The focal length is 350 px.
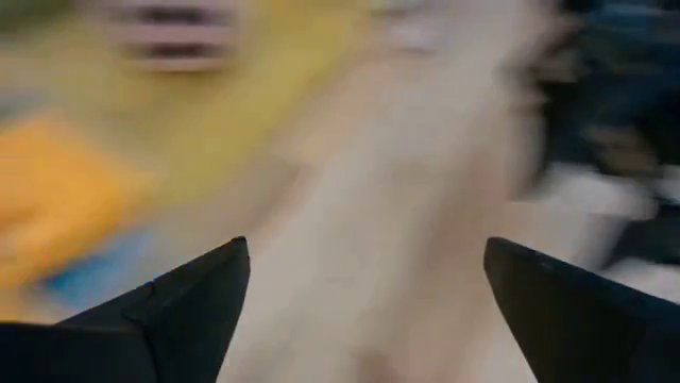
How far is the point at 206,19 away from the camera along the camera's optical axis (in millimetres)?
227

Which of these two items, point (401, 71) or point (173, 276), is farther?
point (401, 71)

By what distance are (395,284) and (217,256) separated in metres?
0.18

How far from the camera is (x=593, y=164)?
22.7 cm

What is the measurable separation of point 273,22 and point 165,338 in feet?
1.01

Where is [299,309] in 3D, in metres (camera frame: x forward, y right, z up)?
(0.222, -0.028, -0.074)

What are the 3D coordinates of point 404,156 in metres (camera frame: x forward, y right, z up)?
(0.295, 0.053, 0.032)

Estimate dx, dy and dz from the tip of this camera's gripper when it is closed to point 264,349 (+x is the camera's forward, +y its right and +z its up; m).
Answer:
(0.098, -0.057, -0.074)

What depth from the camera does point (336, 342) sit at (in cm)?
22.1

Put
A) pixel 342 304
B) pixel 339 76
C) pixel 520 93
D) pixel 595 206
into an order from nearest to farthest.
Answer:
pixel 342 304, pixel 339 76, pixel 595 206, pixel 520 93

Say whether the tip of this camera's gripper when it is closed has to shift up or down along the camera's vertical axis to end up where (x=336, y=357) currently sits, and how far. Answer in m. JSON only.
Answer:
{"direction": "down", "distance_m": 0.084}

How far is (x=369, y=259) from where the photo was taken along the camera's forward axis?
0.25 metres

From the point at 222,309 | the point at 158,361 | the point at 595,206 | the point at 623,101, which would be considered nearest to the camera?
the point at 158,361

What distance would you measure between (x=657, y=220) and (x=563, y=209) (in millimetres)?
125

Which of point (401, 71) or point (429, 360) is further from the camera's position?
point (401, 71)

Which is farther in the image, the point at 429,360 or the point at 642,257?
the point at 429,360

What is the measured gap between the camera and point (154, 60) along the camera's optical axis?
0.804ft

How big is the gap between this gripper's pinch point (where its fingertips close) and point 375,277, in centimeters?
14.2

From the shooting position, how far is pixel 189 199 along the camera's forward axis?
228 millimetres

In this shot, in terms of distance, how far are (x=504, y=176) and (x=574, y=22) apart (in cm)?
14.8

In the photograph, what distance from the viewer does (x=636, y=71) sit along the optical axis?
0.18 meters

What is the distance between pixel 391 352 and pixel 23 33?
33.0cm

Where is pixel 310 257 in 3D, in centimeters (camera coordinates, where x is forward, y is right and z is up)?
(23.7, -2.2, -4.3)

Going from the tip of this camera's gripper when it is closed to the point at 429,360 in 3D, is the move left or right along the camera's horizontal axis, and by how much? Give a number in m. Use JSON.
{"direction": "right", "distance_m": 0.049}

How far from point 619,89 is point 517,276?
15.5 cm

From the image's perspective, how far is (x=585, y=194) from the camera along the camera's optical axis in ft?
1.12

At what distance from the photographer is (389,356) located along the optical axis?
0.23 m
